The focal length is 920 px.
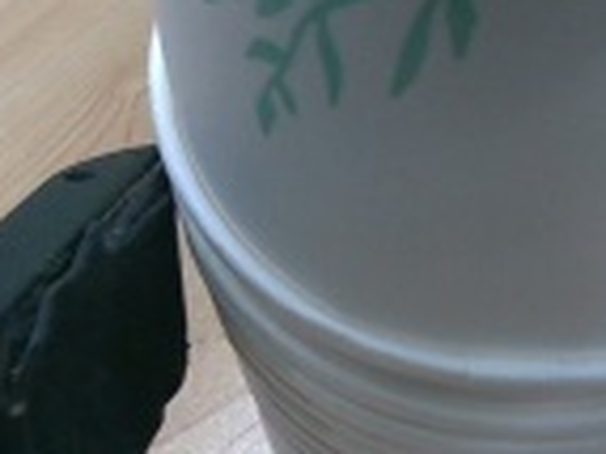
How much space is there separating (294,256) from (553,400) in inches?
0.90

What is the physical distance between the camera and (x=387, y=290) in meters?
0.07

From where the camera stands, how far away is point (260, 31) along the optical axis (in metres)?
0.06

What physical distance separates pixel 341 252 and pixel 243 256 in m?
0.01

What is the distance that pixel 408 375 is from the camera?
7.2 centimetres

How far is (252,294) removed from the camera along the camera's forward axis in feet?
0.26

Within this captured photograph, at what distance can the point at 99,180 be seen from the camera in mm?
96

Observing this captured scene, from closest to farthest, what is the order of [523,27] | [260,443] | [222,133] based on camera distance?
[523,27]
[222,133]
[260,443]

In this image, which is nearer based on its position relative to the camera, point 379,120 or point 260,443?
point 379,120

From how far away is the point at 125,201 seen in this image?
0.09 meters

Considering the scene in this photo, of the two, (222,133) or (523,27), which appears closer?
(523,27)

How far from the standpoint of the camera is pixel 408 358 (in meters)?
0.07

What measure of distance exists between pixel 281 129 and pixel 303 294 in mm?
17

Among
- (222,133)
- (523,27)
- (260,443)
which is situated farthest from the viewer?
(260,443)

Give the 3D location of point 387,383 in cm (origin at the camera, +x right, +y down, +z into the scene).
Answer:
(0.7, 1.3, 7.4)

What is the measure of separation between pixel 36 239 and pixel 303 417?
30 mm

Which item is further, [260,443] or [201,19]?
[260,443]

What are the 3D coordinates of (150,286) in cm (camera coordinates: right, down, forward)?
(-1.5, 0.6, 9.6)

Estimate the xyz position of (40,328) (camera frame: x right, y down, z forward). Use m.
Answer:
(-0.020, 0.008, 0.078)

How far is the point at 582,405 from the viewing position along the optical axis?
0.07m

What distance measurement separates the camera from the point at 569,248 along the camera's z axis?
5.9 centimetres

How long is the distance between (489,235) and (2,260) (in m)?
0.04
